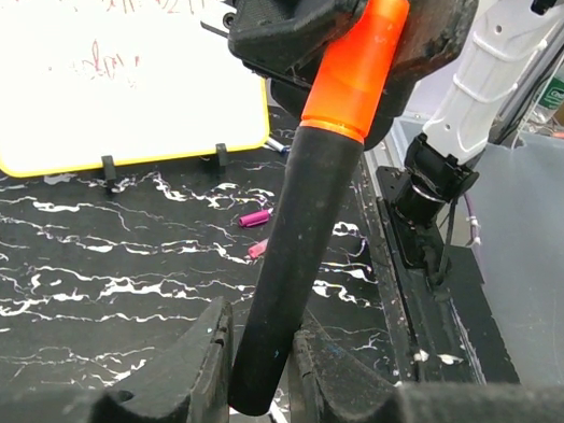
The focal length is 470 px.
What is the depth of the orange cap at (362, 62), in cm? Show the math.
Real span ≈ 1.4 cm
Opposite edges: (326, 50), (387, 71)
Span in the image = sqrt((387 - 326)^2 + (71 - 50)^2) = 65 px
Distance from the camera = focal length * real span / span in the image = 470 * 1.4 / 65 = 10.1 cm
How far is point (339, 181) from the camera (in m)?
0.11
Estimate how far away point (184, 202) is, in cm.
60.7
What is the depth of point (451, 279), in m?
0.62
